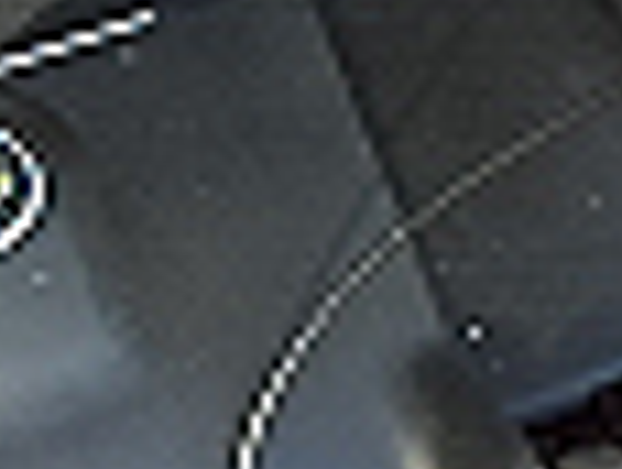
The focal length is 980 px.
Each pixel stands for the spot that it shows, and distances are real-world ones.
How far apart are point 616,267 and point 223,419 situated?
210mm

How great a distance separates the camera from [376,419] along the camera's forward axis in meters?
0.41

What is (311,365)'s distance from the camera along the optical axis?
0.41 metres

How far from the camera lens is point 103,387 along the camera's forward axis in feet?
1.30

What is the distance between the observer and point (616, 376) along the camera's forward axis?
1.520 feet

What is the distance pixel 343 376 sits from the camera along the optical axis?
0.42 meters

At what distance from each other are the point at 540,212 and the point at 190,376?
7.66 inches

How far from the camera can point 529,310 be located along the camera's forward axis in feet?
1.53

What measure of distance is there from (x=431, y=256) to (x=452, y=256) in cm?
1.1

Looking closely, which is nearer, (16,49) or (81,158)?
(81,158)

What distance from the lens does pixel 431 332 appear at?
42.7 centimetres

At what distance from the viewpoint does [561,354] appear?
1.517 ft

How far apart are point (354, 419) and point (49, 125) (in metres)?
0.18

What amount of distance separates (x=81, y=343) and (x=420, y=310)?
0.474 feet

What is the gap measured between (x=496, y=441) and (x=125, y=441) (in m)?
0.15

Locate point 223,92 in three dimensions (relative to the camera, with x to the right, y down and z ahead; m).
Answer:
(-0.039, -0.064, 0.439)

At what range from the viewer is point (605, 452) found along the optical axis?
1.232 ft

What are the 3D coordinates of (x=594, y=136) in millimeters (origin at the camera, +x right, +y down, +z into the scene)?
(145, -50, 506)

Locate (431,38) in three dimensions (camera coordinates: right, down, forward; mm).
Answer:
(62, -103, 512)
